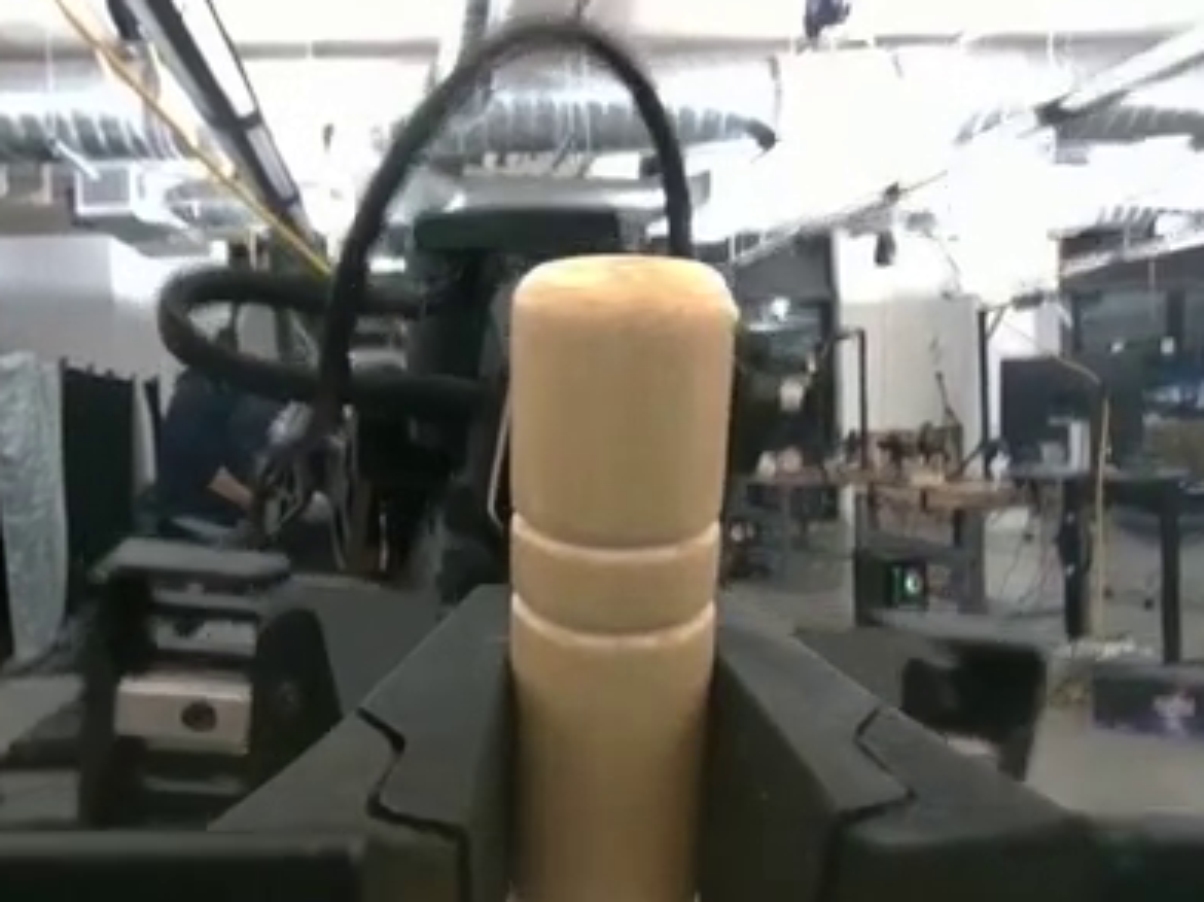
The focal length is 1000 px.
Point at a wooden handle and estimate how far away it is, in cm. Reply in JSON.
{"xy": [615, 573], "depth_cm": 7.7}
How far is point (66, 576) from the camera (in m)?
5.108
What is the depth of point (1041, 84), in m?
4.750
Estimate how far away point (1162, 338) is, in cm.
556.0
